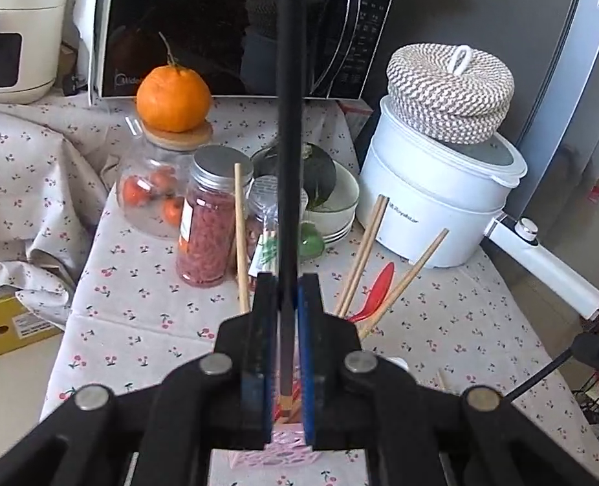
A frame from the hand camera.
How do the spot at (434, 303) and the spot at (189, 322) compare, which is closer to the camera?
the spot at (189, 322)
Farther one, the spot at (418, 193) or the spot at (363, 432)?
the spot at (418, 193)
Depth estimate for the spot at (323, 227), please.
47.4 centimeters
